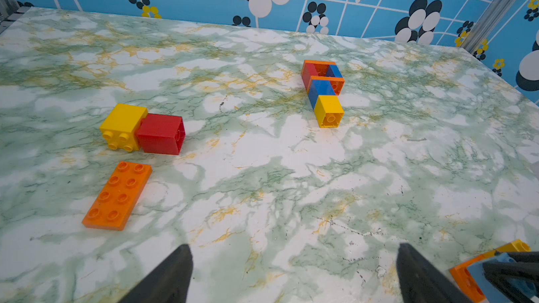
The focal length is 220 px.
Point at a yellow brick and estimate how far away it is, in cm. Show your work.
Position in the image: (122, 126)
Edges: (116, 148), (127, 105)
Size in pixels = √((127 - 116)² + (148 - 105)²) = 44 px
Real size ≈ 5.0 cm
Depth = focal length · real size / size in pixels = 220 · 5.0 / 44 = 25.0 cm
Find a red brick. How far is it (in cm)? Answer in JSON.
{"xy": [162, 134], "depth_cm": 25.6}
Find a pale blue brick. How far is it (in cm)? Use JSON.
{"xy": [490, 286], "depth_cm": 21.5}
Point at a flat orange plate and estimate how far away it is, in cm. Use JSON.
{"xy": [117, 195], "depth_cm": 22.2}
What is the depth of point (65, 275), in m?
0.183
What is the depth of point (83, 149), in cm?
25.6
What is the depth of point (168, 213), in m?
0.230
